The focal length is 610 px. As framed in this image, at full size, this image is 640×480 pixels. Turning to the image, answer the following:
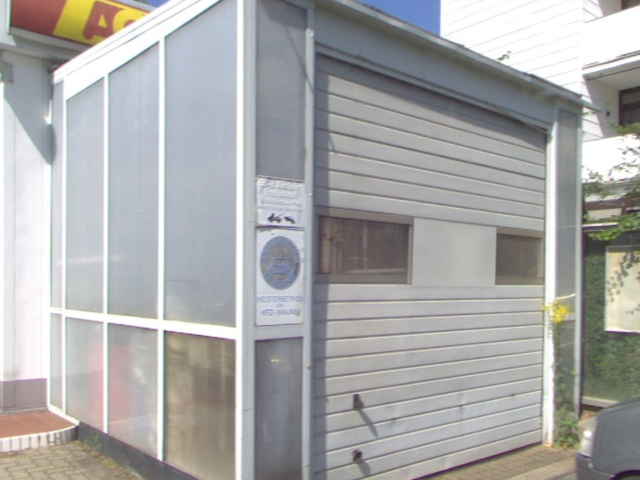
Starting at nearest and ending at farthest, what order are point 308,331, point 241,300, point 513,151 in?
1. point 241,300
2. point 308,331
3. point 513,151

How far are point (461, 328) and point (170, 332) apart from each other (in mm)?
2392

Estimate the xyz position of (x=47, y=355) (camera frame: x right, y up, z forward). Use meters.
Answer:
(-2.90, -1.18, 6.34)

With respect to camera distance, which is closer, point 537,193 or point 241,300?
point 241,300

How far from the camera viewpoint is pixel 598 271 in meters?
6.58

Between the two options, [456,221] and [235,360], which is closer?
[235,360]

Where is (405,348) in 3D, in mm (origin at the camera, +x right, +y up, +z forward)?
(659, -808, 4617)

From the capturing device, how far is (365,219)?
4380mm

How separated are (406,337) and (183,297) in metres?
1.70

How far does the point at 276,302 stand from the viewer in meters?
3.79

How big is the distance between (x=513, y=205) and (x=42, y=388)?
5.08m

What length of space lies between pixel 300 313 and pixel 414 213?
1364mm

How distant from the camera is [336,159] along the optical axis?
13.9 ft

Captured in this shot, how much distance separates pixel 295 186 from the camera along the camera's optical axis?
3.92m

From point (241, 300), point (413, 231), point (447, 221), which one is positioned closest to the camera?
point (241, 300)

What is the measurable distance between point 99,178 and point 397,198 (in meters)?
2.68

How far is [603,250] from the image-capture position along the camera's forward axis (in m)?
6.56

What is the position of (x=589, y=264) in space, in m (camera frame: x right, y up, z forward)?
(2.89, -0.26, 6.53)

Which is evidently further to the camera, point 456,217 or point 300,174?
point 456,217

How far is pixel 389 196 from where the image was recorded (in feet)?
14.9

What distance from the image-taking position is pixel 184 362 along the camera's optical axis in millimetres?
4243

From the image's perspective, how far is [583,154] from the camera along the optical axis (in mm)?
6367

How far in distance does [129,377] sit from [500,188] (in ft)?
11.8
